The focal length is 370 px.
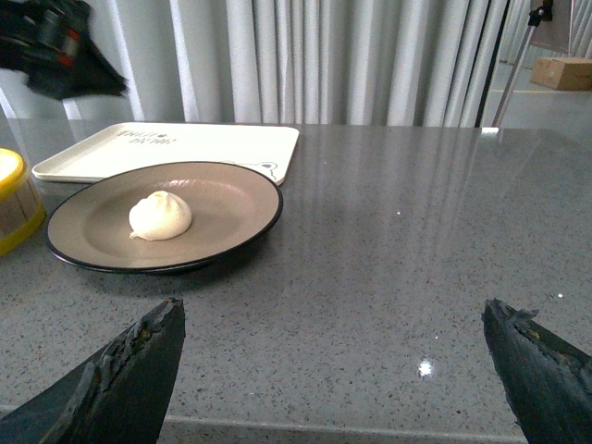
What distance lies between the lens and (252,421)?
0.22 metres

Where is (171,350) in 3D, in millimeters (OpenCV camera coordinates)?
(-31, 31, 90)

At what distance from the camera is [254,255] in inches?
14.80

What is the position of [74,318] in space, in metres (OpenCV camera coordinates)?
(-0.182, 0.075, 0.299)

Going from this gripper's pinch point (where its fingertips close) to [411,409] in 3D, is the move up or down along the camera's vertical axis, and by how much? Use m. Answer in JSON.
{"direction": "down", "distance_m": 0.092}

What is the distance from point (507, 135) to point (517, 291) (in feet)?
1.72

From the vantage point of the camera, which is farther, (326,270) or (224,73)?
(224,73)

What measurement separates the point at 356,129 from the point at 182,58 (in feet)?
1.25

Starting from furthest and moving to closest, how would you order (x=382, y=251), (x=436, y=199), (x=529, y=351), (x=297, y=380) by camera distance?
1. (x=436, y=199)
2. (x=382, y=251)
3. (x=297, y=380)
4. (x=529, y=351)

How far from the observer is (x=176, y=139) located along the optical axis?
695 millimetres

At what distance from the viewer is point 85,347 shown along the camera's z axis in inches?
10.74

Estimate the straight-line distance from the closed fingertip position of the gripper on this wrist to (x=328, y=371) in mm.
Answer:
173

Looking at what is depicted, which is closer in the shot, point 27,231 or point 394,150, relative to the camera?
point 27,231

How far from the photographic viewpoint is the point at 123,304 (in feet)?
1.03

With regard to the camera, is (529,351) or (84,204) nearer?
(529,351)

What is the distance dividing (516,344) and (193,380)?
0.710 ft

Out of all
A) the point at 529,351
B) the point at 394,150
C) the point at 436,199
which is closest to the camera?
the point at 529,351

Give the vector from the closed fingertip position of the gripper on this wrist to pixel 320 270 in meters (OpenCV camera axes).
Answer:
(0.015, 0.020, 0.254)

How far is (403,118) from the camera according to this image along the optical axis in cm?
78.6

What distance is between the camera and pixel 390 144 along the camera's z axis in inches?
26.92

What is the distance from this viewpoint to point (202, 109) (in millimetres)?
789

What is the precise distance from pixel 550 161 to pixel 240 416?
0.64 meters

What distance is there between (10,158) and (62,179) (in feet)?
0.35

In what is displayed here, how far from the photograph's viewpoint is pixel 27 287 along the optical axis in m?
0.33

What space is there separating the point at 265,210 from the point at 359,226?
12.0cm

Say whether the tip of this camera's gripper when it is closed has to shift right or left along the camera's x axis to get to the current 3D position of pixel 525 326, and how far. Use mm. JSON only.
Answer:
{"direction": "right", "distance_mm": 46}

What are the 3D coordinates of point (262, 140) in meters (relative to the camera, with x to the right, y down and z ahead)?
(-0.064, -0.161, 0.687)
